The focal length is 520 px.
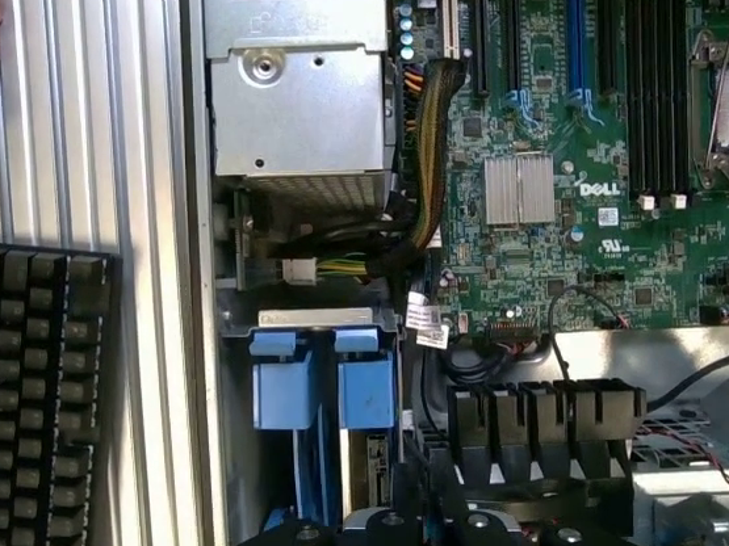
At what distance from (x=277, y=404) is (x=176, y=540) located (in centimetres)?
24.2

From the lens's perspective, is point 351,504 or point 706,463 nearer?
point 351,504

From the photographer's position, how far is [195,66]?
18.5 centimetres

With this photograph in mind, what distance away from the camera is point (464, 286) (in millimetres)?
330

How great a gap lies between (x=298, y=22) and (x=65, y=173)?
252mm

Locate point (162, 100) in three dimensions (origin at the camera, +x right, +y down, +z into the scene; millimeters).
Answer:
(-138, -118, 359)

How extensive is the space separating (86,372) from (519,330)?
0.28 meters

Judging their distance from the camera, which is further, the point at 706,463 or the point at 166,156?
the point at 166,156

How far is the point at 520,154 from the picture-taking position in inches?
12.75

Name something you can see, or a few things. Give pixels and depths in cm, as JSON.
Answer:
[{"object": "disk", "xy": [365, 390], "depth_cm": 19.9}]

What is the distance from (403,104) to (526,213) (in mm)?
100

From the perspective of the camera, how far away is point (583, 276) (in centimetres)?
32.7

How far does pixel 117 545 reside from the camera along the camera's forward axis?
36.6 centimetres

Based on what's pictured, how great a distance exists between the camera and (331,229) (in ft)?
0.83

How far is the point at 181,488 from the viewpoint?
36.7 cm

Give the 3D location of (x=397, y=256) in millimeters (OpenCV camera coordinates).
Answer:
(17, -8, 265)

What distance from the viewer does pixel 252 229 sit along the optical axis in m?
0.22
